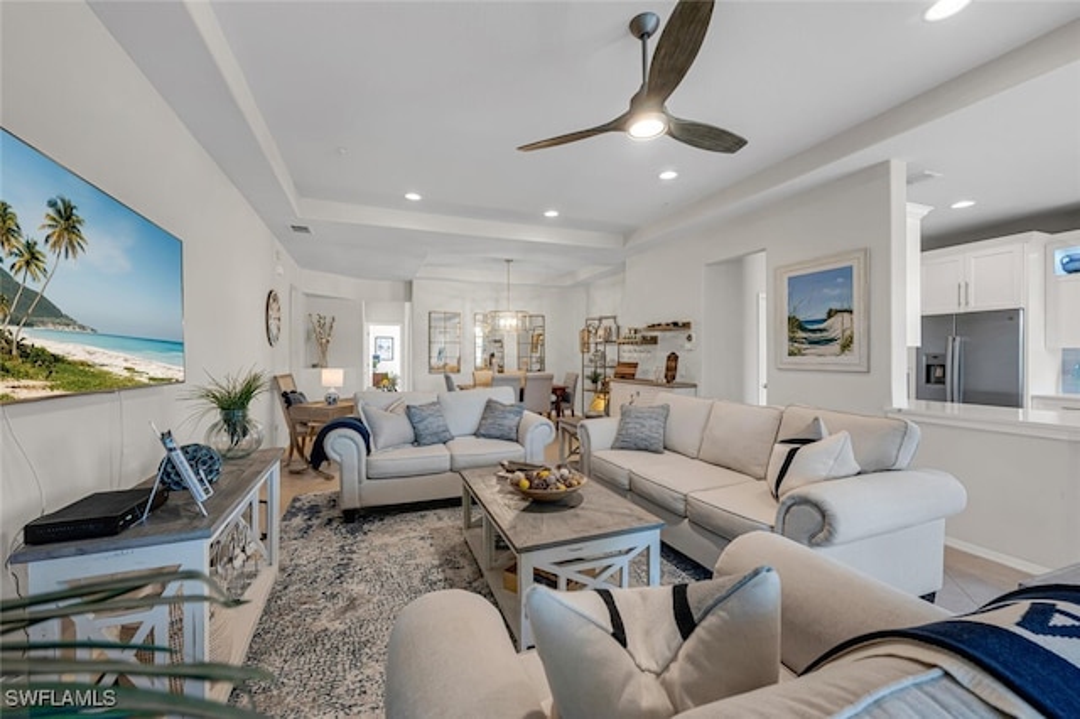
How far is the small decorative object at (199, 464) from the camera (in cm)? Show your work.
Edge pixels: (161, 465), (222, 465)
True span ≈ 24.7 cm
Span in the image = 222 − 161 = 61 px
Focal length ≈ 440 px
Depth = focal length × true span ÷ span in the image = 440 × 24.7 ÷ 61 = 178.2 cm
